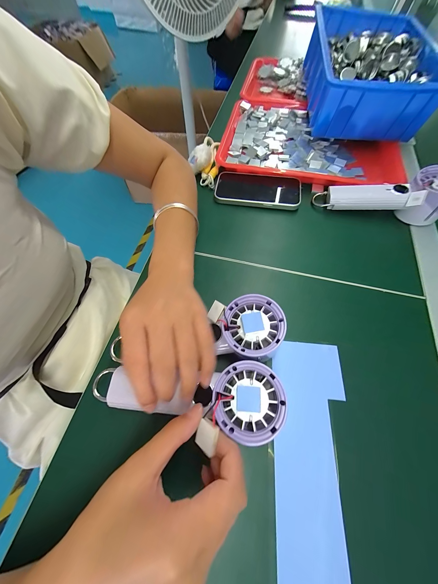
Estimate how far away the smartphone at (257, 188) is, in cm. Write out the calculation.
Edges: (214, 186), (301, 195)
Real span across the view: about 15.5 cm
Span in the image = sqrt((301 - 214)^2 + (195 - 186)^2) = 87 px
Focal length: about 200 px
Depth = focal length * real span / span in the image = 200 * 15.5 / 87 = 35.6 cm
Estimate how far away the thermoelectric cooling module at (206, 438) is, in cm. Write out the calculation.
Edges: (202, 418), (210, 458)
Real span across the view: about 3.3 cm
Span in the image = sqrt((210 - 202)^2 + (458 - 418)^2) = 41 px
Depth = focal length * real span / span in the image = 200 * 3.3 / 41 = 16.1 cm
